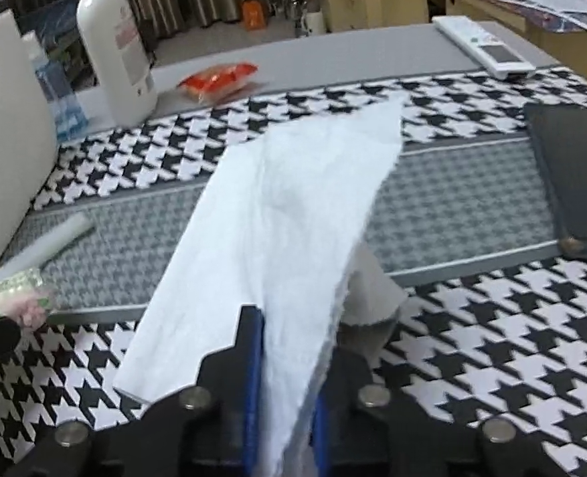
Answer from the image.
Let me know the depth of the spot at pixel (x=98, y=139). 37.6 cm
The spot at pixel (x=70, y=387) to the spot at pixel (x=402, y=413), how far? 17.7 cm
Estimate the true distance between the spot at pixel (x=185, y=215) and the spot at pixel (x=466, y=455). 23.2 cm
Please report the distance between the lens and the spot at pixel (x=402, y=413). 7.6 cm
Compute the depth of the spot at pixel (x=583, y=238) in camera coordinates. 18.0 cm
Which has the larger depth value, the spot at pixel (x=578, y=447) or the spot at pixel (x=185, y=215)? the spot at pixel (x=185, y=215)
